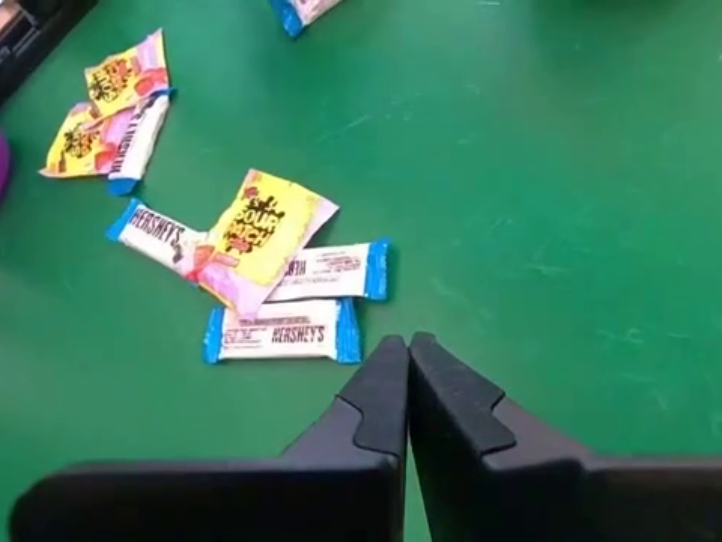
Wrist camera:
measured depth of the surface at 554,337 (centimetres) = 21
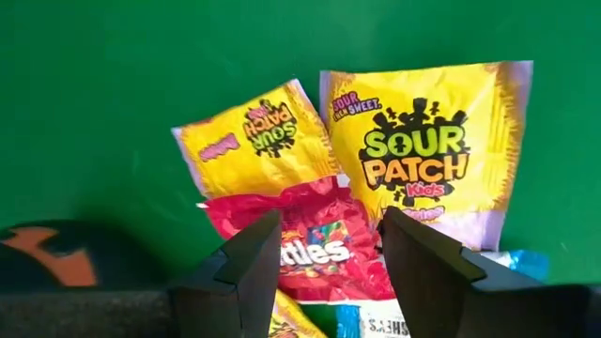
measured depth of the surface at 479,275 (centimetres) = 6
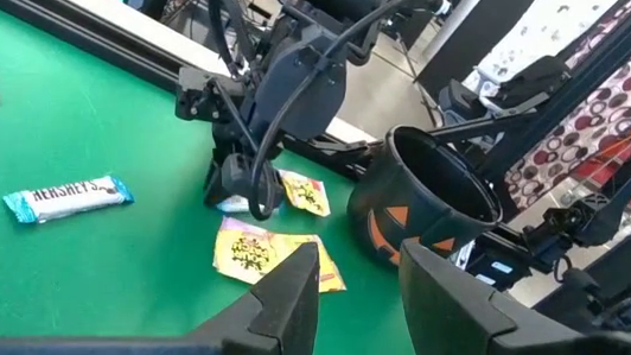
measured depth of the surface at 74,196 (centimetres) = 34
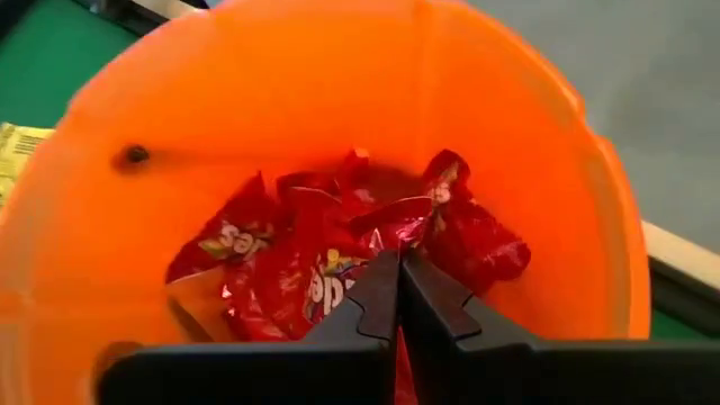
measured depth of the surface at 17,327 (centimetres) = 11
